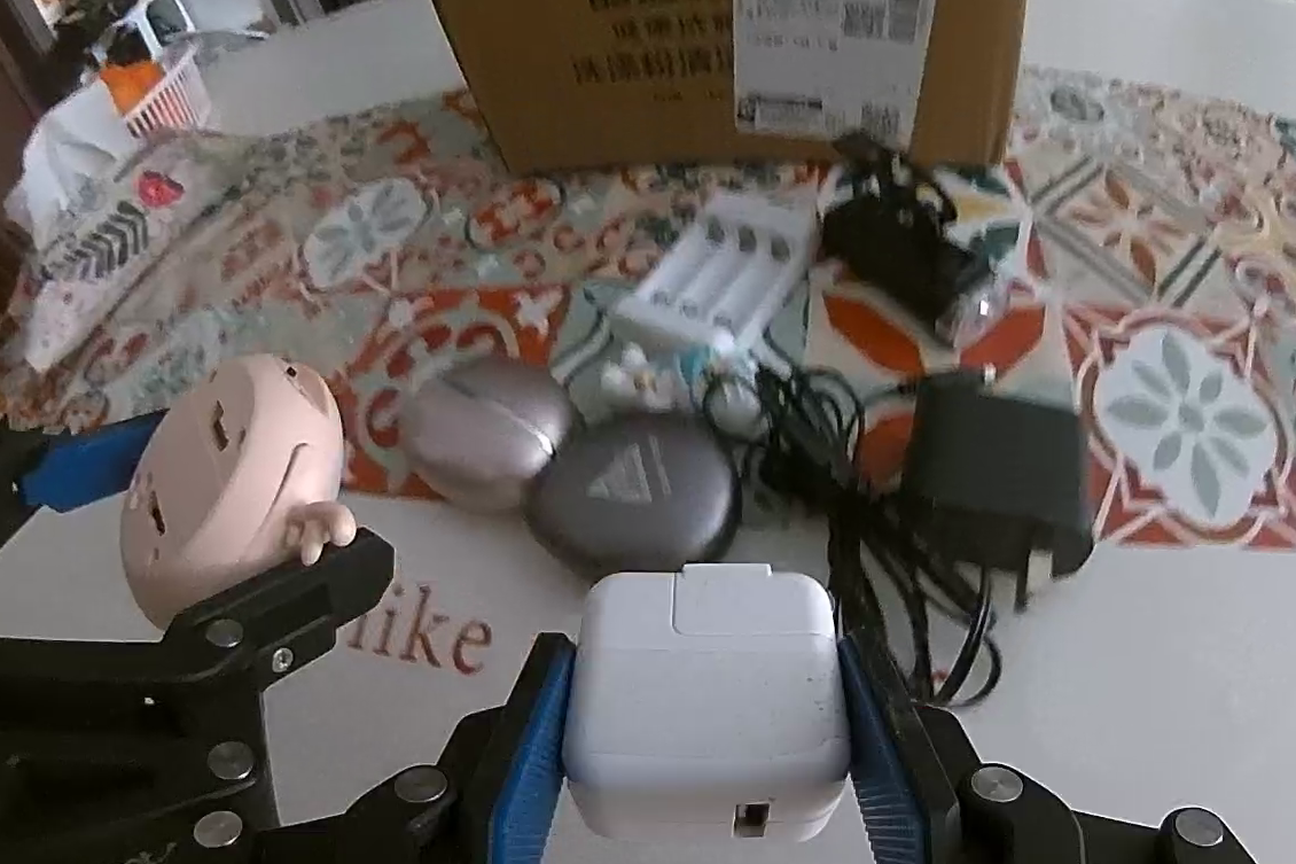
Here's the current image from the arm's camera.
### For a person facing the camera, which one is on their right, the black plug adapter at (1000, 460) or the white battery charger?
the white battery charger

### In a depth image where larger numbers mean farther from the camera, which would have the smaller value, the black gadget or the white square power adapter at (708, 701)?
the white square power adapter

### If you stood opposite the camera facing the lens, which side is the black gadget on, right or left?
left

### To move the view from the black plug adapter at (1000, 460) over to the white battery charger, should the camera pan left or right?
left

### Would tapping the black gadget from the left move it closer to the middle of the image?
no

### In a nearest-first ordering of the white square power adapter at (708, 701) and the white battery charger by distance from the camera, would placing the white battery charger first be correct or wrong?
wrong

